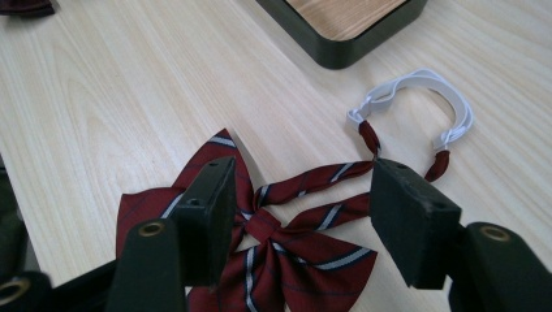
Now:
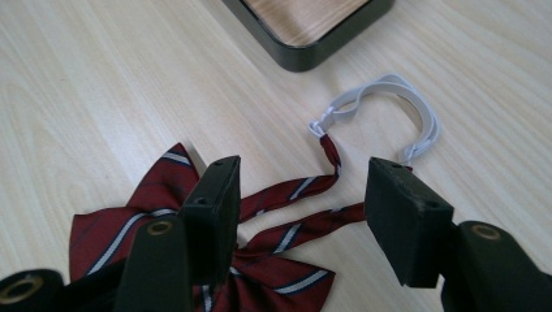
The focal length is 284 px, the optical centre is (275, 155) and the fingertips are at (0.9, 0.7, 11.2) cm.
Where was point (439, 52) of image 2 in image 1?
[466, 52]
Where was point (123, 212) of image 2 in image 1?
[168, 192]
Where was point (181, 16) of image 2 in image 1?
[227, 22]
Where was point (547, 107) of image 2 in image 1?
out of view
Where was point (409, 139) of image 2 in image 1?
[442, 129]
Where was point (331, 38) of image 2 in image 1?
[365, 38]
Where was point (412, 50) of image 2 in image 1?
[441, 51]
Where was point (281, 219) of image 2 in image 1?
[323, 200]
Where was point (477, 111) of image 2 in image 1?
[507, 103]
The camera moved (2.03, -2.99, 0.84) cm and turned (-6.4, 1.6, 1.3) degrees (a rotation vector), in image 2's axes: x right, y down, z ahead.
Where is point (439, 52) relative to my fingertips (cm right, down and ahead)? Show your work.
Match in image 1: (466, 52)
Lens distortion: small
With the camera's turn undone = (466, 52) rotated by (6.4, -1.6, -1.3) degrees = (461, 12)
Disparity in y = 12 - 52 = -40 px
Pixels from centre = 12 - 155 = -143 px
Depth = (focal length · move down - pixels from centre · move ahead) / disparity = (284 · (-2.99) - (-143) · 0.84) / (-40) = (-849.16 - (-120.12)) / (-40) = -729.04 / (-40) = 18.2 cm
Right of the camera = (x - centre x) · depth / focal length = (439 - 275) · 18.2 / 284 = 10.5 cm
Down from the camera = (y - centre y) · depth / focal length = (52 - 155) · 18.2 / 284 = -6.6 cm
Offset = (right, down, depth) - fingertips = (10.5, -6.6, 18.2) - (0.9, 0.7, 11.2) = (9.6, -7.3, 7.0) cm
Would the fingertips close on that exact spot? no
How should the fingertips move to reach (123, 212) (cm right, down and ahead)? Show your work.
Match in image 1: (168, 192)
Lens distortion: small
With the camera's turn undone = (168, 192) rotated by (6.4, -1.6, -1.3) degrees = (160, 163)
Disparity in y = 163 - 212 = -49 px
Pixels from centre = 163 - 155 = 8 px
Depth = (focal length · move down - pixels from centre · move ahead) / disparity = (284 · (-2.99) - 8 · 0.84) / (-49) = (-849.16 - 6.72) / (-49) = -855.88 / (-49) = 17.5 cm
Right of the camera = (x - centre x) · depth / focal length = (123 - 275) · 17.5 / 284 = -9.4 cm
Down from the camera = (y - centre y) · depth / focal length = (212 - 155) · 17.5 / 284 = 3.5 cm
Offset = (right, down, depth) - fingertips = (-9.4, 3.5, 17.5) - (0.9, 0.7, 11.2) = (-10.3, 2.8, 6.3) cm
Would the fingertips close on that exact spot? no
